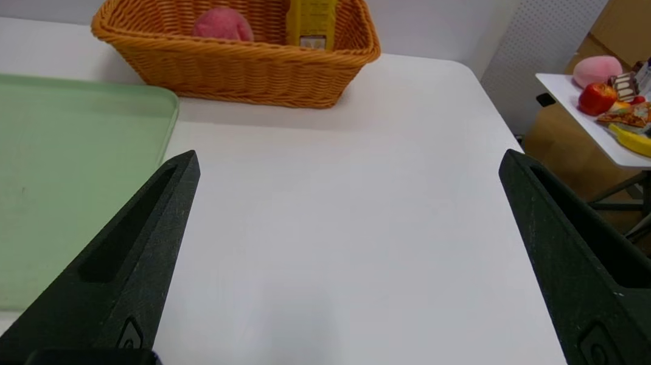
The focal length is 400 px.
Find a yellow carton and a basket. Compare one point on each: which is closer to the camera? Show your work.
Yellow carton: pixel (314, 27), depth ≈ 46.6 cm
Basket: pixel (263, 71), depth ≈ 42.4 cm
Depths: 42.4 < 46.6
Answer: basket
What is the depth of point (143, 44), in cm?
37.5
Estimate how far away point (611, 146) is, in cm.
94.9
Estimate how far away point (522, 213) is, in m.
0.115
